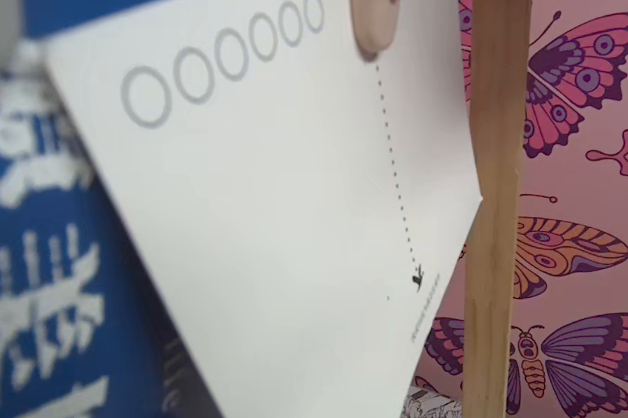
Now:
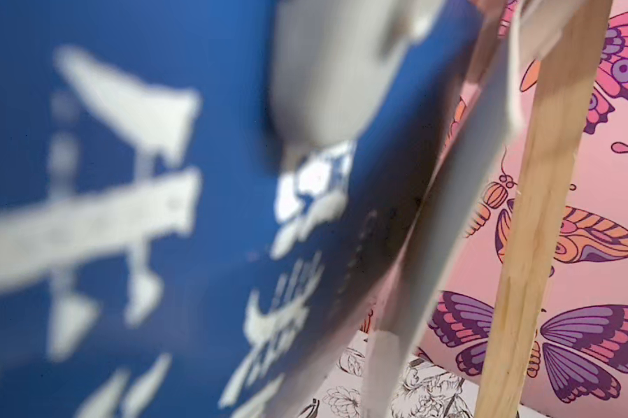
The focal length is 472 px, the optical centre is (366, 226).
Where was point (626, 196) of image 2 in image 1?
[607, 202]
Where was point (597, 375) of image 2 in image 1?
[605, 388]
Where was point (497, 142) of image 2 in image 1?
moved
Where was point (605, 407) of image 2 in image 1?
out of view
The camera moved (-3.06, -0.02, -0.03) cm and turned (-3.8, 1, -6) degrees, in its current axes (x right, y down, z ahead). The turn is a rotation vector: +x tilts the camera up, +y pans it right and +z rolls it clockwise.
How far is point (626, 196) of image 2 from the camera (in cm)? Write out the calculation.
Match in image 1: (607, 202)
Lens distortion: small
Without the rotation = (607, 202) rotated by (3.8, -1, 6) degrees = (600, 196)
Shift in x = 600 - 626 = -26 px
Pixels from centre = 600 - 366 = 234 px
Depth = (focal length * move right - pixels from centre * move ahead) / shift = (472 * (-3.06) - 234 * (-0.03)) / (-26) = (-1444.32 - (-7.02)) / (-26) = -1437.3 / (-26) = 55.3 cm
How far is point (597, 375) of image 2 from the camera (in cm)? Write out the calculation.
Match in image 1: (605, 388)
Lens distortion: small, but non-square pixels can throw off triangulation
Depth by eye ≈ 62.2 cm
